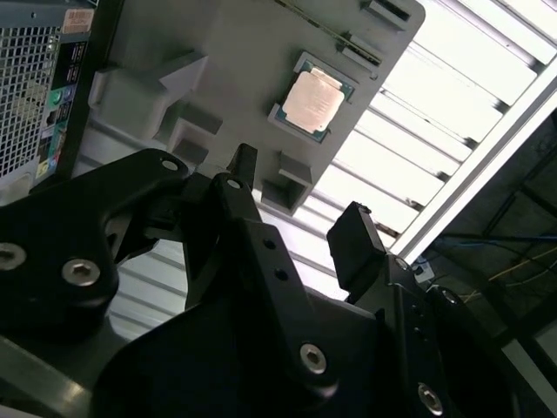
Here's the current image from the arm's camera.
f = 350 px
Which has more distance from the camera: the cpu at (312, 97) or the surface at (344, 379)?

the cpu at (312, 97)

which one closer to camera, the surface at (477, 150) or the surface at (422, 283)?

the surface at (477, 150)

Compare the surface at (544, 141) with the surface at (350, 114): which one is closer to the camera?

the surface at (350, 114)

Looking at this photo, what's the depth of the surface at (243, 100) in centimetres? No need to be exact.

31 centimetres

